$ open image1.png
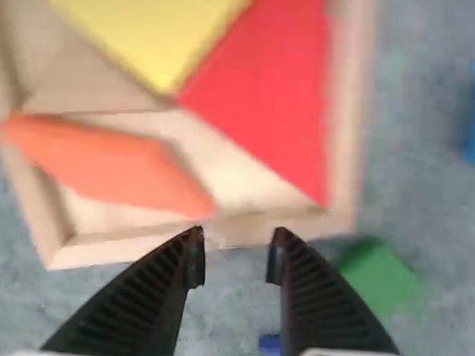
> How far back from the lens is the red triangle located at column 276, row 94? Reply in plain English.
Its depth is about 123 millimetres.
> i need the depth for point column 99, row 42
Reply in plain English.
Looks like 113 millimetres.
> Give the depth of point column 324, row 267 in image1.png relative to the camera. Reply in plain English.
The depth is 105 millimetres.
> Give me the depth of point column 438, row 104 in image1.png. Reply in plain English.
Estimated at 137 millimetres.
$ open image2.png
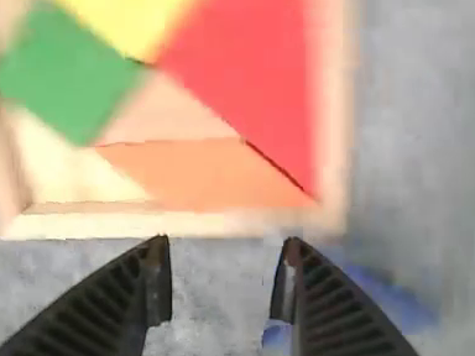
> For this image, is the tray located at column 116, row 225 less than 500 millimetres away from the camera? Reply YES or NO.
YES
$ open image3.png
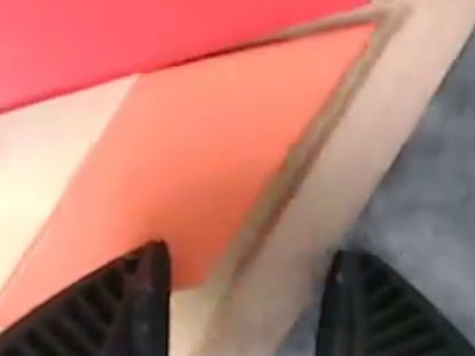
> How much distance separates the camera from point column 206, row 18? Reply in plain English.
It's about 110 millimetres away.
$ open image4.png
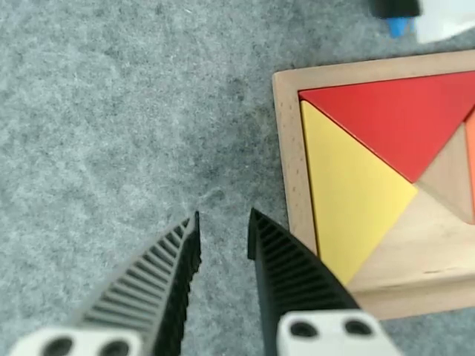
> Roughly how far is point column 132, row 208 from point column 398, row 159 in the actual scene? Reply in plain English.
Roughly 127 millimetres.
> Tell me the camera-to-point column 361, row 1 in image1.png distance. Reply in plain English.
It's 113 millimetres away.
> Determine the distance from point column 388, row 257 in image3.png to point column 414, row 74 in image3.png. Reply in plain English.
I'd say 32 millimetres.
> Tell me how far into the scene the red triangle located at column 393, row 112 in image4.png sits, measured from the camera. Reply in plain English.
157 millimetres or so.
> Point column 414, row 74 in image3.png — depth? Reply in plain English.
Roughly 113 millimetres.
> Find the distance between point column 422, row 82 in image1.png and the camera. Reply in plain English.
Roughly 133 millimetres.
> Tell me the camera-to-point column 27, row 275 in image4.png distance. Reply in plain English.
I'd say 160 millimetres.
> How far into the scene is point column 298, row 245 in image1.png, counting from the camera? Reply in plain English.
115 millimetres or so.
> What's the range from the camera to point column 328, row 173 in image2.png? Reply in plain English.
Estimated at 187 millimetres.
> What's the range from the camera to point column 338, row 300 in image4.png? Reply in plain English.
Point column 338, row 300 in image4.png sits about 80 millimetres away.
